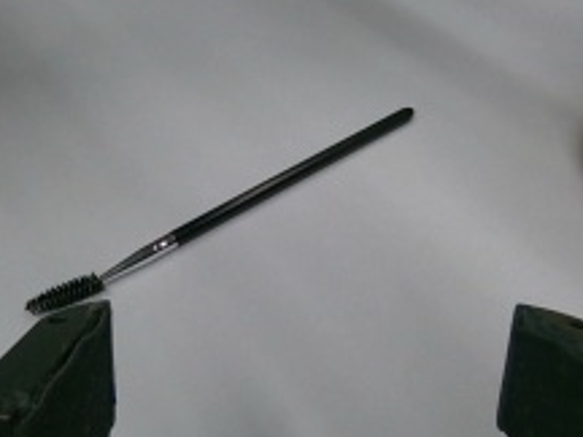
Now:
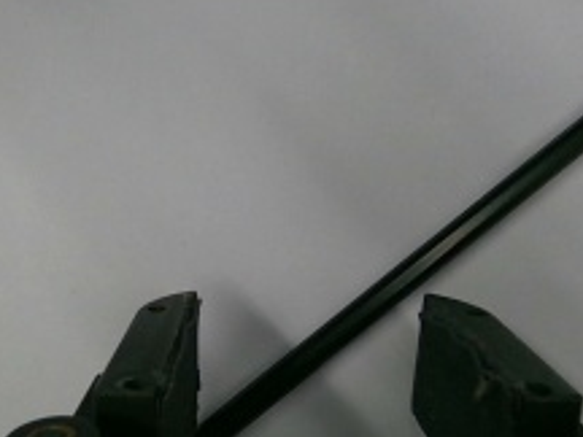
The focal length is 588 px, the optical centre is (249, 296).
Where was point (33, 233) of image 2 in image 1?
[100, 163]
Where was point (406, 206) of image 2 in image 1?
[281, 156]
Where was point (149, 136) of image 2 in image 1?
[164, 130]
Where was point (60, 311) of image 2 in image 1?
[107, 192]
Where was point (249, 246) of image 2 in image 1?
[204, 169]
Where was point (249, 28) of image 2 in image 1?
[218, 94]
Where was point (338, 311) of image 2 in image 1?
[243, 193]
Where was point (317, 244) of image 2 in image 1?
[237, 169]
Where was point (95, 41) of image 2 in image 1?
[145, 97]
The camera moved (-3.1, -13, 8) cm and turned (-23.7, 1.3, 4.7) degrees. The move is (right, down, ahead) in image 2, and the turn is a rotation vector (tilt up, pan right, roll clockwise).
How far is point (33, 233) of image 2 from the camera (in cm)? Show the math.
In image 1: (100, 163)
Lens distortion: small
With the camera's turn undone = (100, 163) rotated by (23.7, -1.3, -4.7) degrees = (29, -122)
Shift in y = -122 - 233 = -355 px
Pixels from centre = -122 - 296 = -418 px
Depth = (focal length * move down - pixels from centre * move ahead) / shift = (588 * (-13) - (-418) * 8) / (-355) = (-7644 - (-3344)) / (-355) = -4300 / (-355) = 12.1 cm
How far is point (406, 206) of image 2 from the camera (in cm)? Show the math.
In image 1: (281, 156)
Lens distortion: small
With the camera's turn undone = (281, 156) rotated by (23.7, -1.3, -4.7) degrees = (247, -150)
Shift in y = -150 - 206 = -356 px
Pixels from centre = -150 - 296 = -446 px
Depth = (focal length * move down - pixels from centre * move ahead) / shift = (588 * (-13) - (-446) * 8) / (-356) = (-7644 - (-3568)) / (-356) = -4076 / (-356) = 11.4 cm
